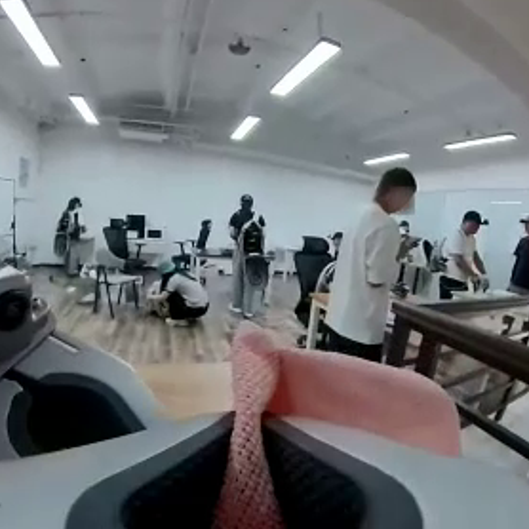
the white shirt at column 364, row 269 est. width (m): 0.30
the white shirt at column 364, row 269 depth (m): 1.34
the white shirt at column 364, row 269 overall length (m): 0.69
